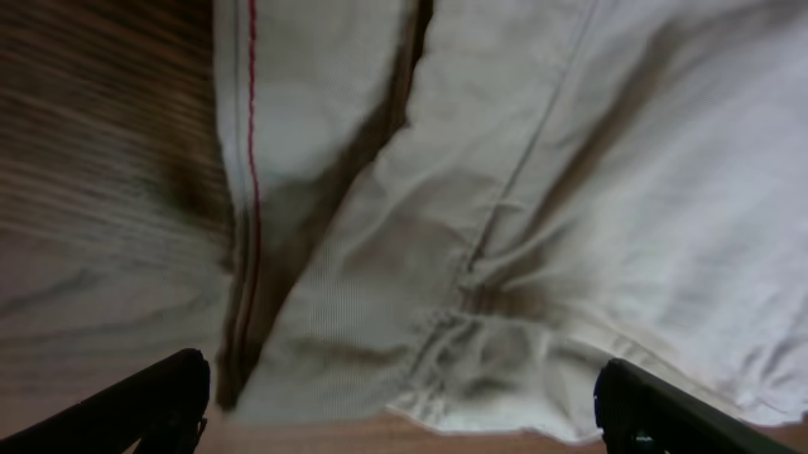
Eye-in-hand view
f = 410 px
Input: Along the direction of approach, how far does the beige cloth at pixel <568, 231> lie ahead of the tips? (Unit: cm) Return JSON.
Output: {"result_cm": 6.4}
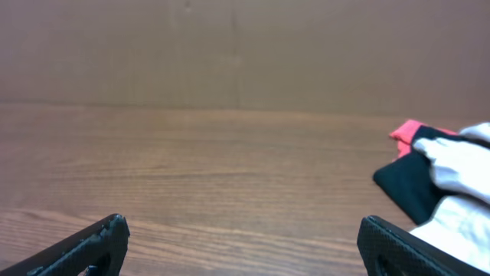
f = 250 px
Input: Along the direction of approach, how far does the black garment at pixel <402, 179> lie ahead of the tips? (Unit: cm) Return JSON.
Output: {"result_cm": 23.3}
